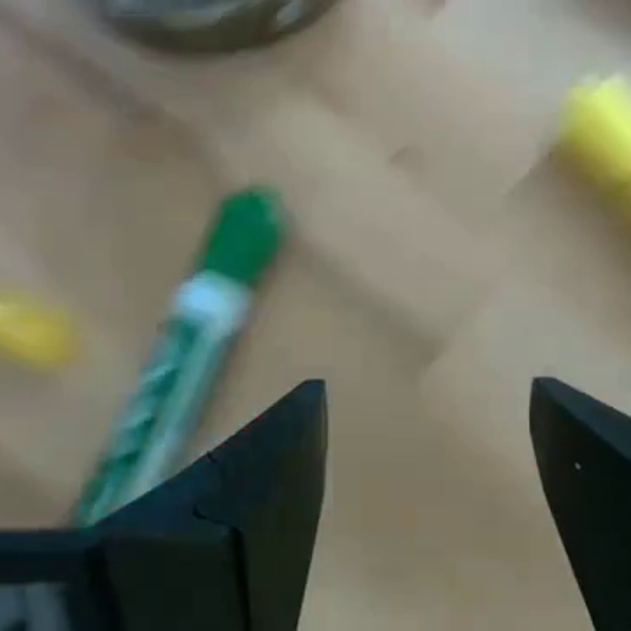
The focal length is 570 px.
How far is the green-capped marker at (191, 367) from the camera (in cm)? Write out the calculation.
Physical span ≈ 1.8 cm
Opposite edges: (152, 349), (217, 380)
Apparent span = sqrt((217 - 152)^2 + (380 - 349)^2) = 72 px
Distance from the camera = focal length * physical span / apparent span = 570 * 1.8 / 72 = 14.2 cm
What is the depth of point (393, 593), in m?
0.142
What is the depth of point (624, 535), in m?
0.075
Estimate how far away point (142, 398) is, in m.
0.139
